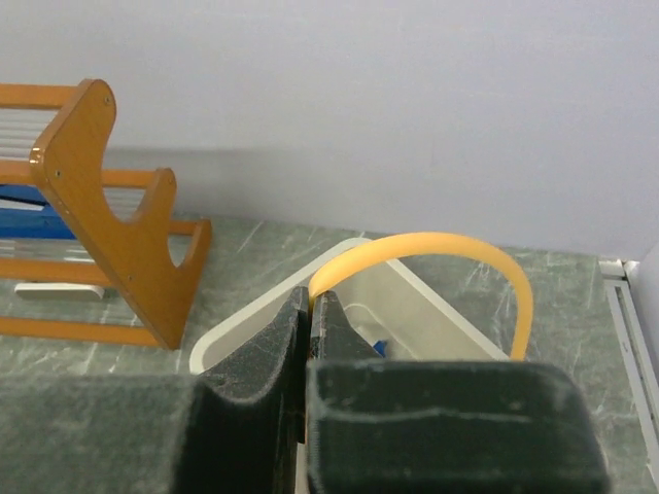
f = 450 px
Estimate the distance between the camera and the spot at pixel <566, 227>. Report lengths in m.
0.585 m.
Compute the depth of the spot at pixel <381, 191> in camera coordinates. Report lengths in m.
0.585 m.
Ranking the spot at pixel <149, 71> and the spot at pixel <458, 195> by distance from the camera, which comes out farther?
The spot at pixel <458, 195>.
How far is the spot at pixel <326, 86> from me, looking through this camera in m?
0.470 m.
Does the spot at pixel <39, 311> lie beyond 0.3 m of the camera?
Yes.
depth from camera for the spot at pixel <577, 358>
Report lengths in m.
0.526 m.
